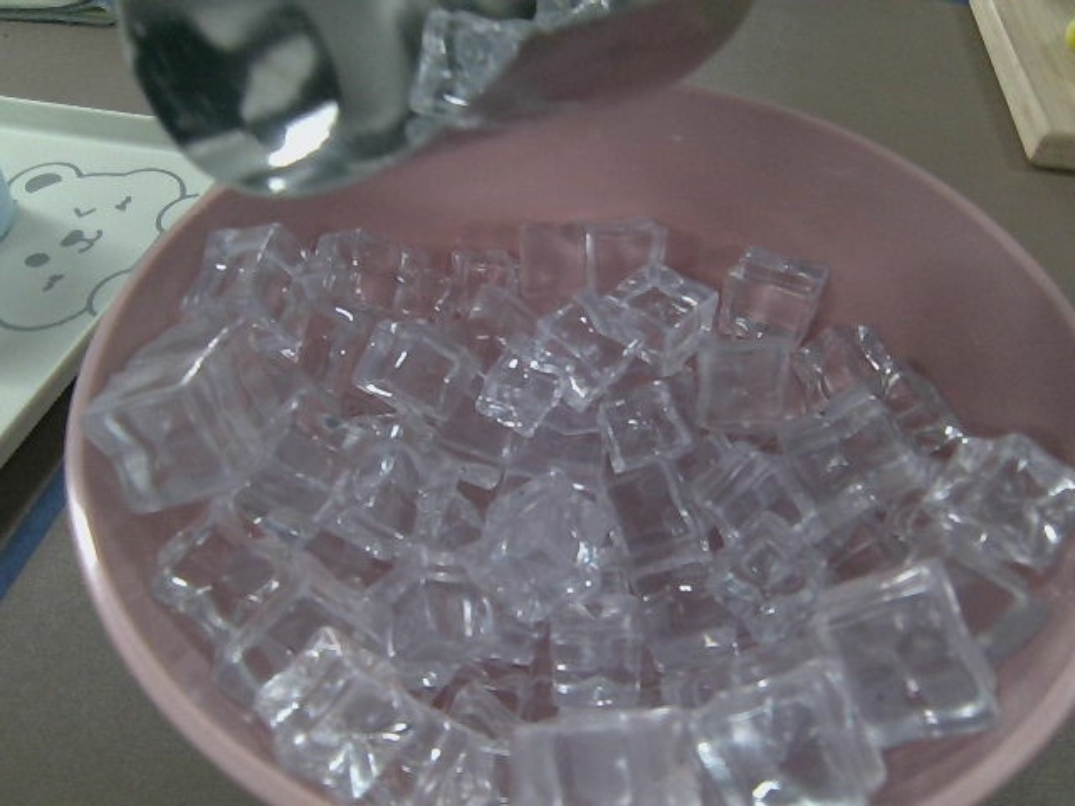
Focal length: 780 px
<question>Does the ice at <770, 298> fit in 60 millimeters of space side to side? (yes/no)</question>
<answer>Yes.</answer>
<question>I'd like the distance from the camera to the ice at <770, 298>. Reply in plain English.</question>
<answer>221 millimeters.</answer>
